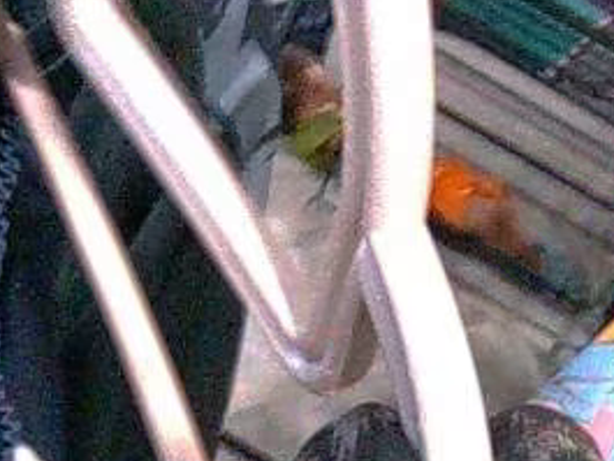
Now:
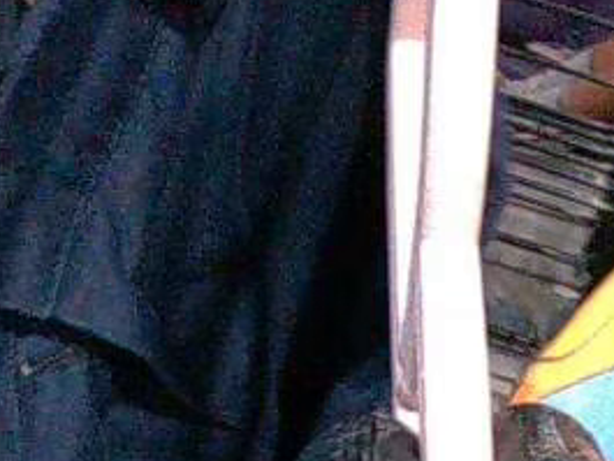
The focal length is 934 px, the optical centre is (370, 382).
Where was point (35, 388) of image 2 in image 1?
moved
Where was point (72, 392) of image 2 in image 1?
moved
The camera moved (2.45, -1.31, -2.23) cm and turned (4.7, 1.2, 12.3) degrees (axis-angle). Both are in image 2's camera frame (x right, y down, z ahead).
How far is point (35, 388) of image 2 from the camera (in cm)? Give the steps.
Same point in image 1: it moved, so can't triangulate
Depth ≈ 23.9 cm
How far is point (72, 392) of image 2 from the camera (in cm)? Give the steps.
Same point in image 1: it moved, so can't triangulate
Depth ≈ 24.2 cm
